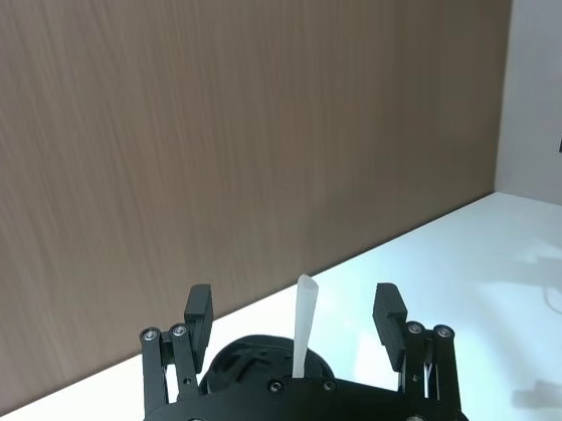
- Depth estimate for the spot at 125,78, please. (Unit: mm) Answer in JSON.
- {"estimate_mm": 359}
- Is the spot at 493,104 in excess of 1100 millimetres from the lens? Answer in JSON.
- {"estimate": false}
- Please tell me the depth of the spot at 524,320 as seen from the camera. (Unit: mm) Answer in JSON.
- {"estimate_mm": 431}
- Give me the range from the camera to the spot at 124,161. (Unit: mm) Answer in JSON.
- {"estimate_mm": 378}
